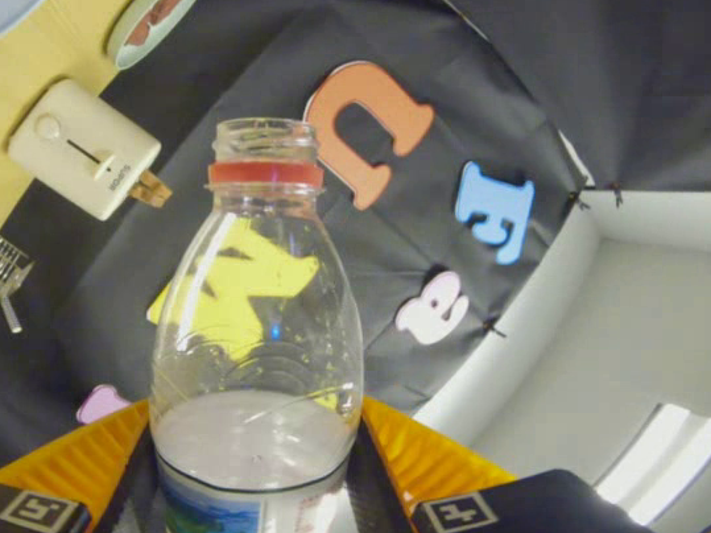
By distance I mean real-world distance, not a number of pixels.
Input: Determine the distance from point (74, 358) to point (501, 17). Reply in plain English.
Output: I'd say 1.356 meters.
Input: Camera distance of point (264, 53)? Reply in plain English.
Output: 0.750 meters from the camera.
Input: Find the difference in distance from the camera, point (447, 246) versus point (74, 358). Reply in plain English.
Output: 0.433 meters.
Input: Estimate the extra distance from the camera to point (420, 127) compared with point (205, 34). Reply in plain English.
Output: About 0.339 meters further away.
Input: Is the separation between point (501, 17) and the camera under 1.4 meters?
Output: Yes
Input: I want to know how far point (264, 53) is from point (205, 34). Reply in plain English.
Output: Around 0.129 meters, point to point.
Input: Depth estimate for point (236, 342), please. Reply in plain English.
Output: 0.099 meters.
